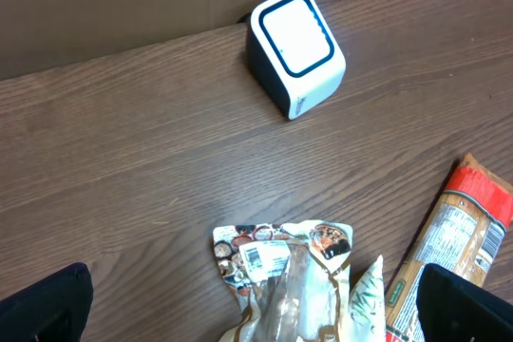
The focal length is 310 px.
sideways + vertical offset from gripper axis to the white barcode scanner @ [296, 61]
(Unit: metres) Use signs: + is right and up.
[+0.053, +0.031]

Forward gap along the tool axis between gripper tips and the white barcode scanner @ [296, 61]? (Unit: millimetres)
300

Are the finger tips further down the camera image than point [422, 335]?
no

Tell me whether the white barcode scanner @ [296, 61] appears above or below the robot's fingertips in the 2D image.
above

